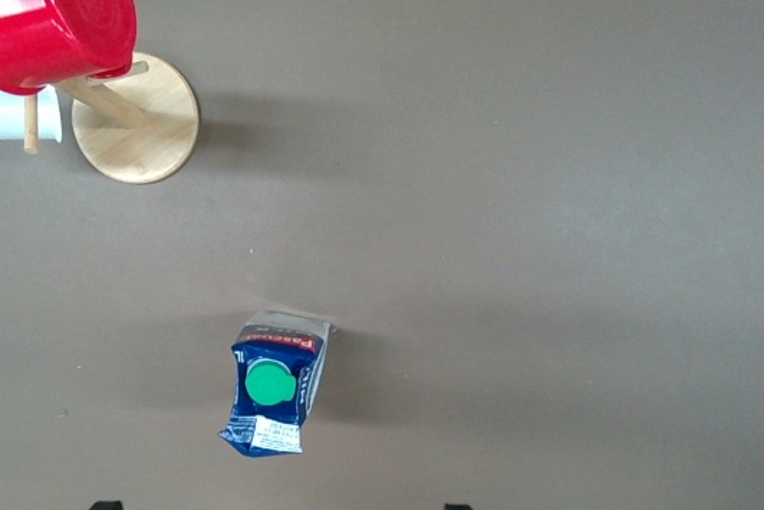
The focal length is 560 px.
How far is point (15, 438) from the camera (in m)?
0.619
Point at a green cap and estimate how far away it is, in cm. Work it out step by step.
Location: (270, 379)
Opposite edges: (246, 382), (296, 382)
Size in the image = 296 - 246 = 50 px
Real size ≈ 3.6 cm
Distance = focal length * real size / size in the image = 560 * 3.6 / 50 = 40.3 cm
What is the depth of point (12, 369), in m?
0.606
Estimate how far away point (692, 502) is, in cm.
61.0
